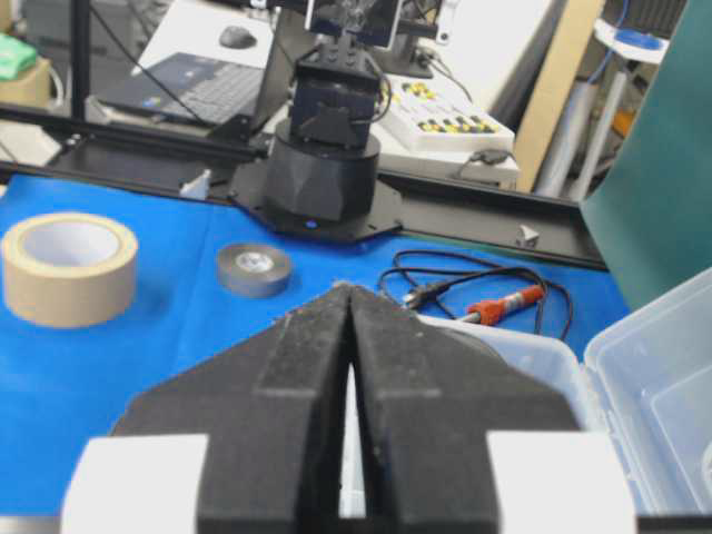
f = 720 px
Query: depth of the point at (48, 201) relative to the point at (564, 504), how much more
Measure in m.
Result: 0.682
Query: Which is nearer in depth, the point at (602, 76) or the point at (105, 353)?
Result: point at (105, 353)
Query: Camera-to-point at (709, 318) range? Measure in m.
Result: 0.545
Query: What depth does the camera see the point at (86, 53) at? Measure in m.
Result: 0.939
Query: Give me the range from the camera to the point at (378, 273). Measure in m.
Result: 0.751
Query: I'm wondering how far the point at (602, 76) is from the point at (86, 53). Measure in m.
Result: 1.874
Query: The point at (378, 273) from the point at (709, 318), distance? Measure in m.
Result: 0.320
